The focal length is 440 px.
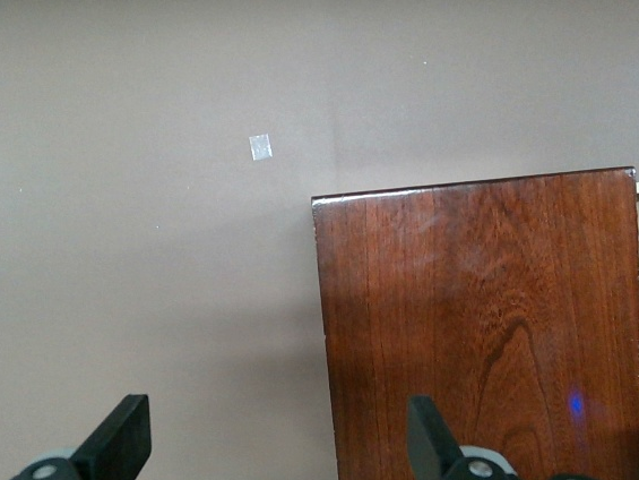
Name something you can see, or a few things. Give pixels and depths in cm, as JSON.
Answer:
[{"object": "box", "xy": [484, 337], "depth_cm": 35.4}]

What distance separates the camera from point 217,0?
532 millimetres

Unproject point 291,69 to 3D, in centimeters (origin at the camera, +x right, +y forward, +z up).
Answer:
(-3.5, 53.9, 21.0)

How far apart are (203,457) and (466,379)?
1.263ft

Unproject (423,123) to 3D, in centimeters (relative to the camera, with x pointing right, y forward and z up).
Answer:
(12.9, 54.7, 14.4)

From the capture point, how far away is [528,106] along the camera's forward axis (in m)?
0.55

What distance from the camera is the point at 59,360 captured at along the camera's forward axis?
556 mm

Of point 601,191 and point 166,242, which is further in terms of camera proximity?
point 166,242

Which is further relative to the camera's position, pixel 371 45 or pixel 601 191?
pixel 371 45

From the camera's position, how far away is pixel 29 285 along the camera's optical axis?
55.0 centimetres

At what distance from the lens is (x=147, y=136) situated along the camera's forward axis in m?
0.54

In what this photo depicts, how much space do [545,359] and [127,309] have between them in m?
0.47

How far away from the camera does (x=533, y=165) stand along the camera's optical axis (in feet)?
1.81

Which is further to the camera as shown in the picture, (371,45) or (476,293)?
(371,45)

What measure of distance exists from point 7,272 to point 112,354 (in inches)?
6.77

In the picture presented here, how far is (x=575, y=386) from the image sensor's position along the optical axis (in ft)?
1.18

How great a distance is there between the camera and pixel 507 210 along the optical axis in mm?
348

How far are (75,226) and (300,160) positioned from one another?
299mm
